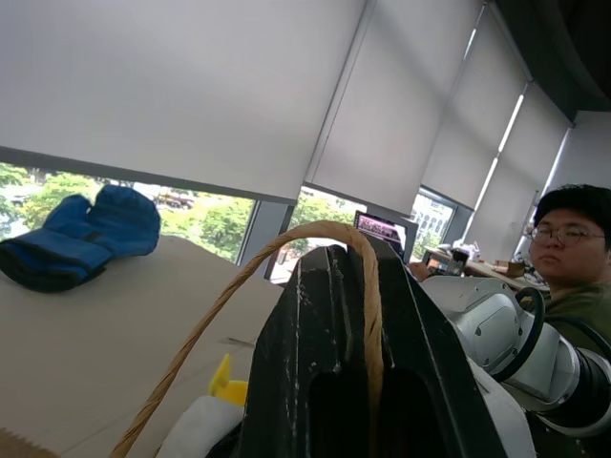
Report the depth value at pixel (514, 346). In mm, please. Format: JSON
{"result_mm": 248}
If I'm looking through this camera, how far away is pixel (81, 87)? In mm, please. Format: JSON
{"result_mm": 727}
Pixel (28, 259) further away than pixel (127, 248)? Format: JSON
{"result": false}
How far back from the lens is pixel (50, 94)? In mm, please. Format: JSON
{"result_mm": 691}
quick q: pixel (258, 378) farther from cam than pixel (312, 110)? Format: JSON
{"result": false}
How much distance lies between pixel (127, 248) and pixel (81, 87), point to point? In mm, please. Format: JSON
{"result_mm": 349}
